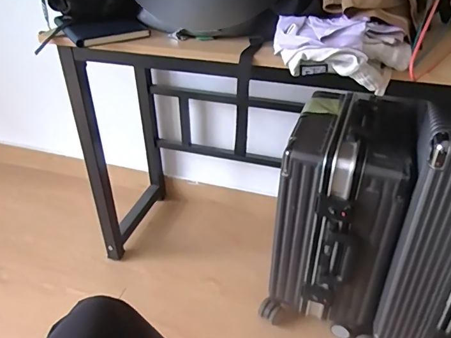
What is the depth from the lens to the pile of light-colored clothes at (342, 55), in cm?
68.8
